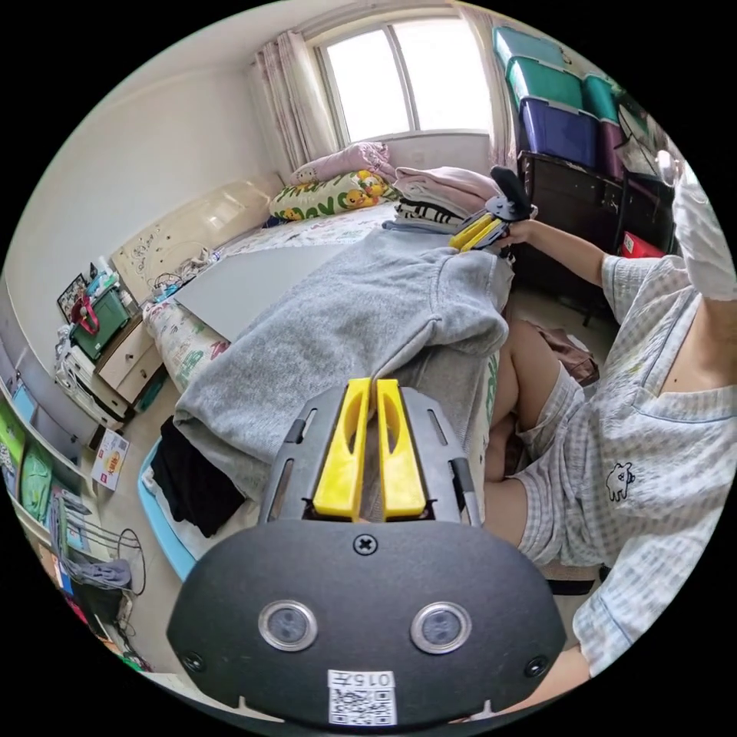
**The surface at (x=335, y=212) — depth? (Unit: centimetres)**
207.5 centimetres

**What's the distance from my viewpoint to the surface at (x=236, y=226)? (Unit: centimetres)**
265.0 centimetres

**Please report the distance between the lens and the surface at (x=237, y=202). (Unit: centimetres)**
249.3 centimetres

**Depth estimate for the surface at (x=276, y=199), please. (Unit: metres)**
2.329 metres

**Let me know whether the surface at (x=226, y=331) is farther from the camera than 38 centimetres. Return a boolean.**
True

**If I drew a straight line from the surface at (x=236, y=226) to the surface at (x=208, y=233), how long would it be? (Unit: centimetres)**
51.5 centimetres

